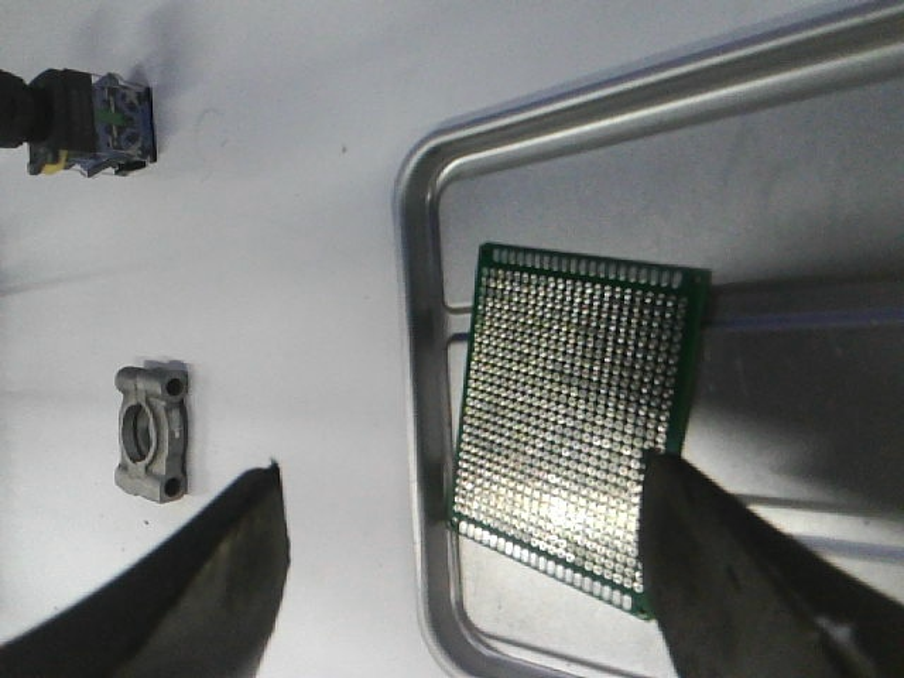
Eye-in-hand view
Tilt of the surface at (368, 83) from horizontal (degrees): 0°
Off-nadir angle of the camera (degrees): 39°
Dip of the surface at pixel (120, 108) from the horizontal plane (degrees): 88°
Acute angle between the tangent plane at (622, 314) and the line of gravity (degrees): 89°
